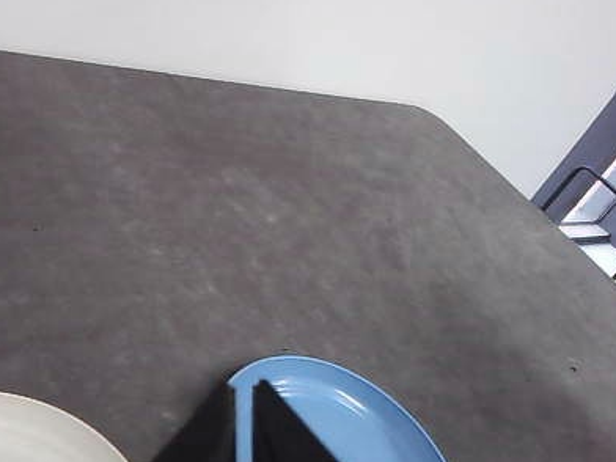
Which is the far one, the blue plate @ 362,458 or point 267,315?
Point 267,315

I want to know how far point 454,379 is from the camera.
Around 703 millimeters

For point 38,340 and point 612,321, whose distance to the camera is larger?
Point 612,321

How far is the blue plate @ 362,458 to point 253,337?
Around 133 millimeters

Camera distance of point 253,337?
Around 607 millimeters

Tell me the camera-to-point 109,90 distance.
Around 808 millimeters

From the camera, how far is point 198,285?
Around 623 millimeters

